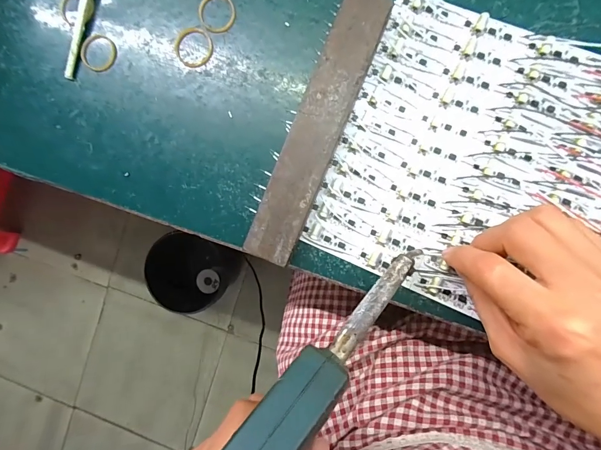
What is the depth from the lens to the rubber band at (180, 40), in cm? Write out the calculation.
Opposite edges: (193, 27), (193, 68)
True size across the view ≈ 3.2 cm
Size in pixels = 68 - 27 = 41 px
Focal length ≈ 340 px
Distance from the camera = focal length × true size / size in pixels = 340 × 3.2 / 41 = 26.5 cm
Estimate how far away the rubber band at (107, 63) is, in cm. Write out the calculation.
Opposite edges: (98, 33), (98, 72)
True size across the view ≈ 3.1 cm
Size in pixels = 72 - 33 = 39 px
Distance from the camera = focal length × true size / size in pixels = 340 × 3.1 / 39 = 27.0 cm
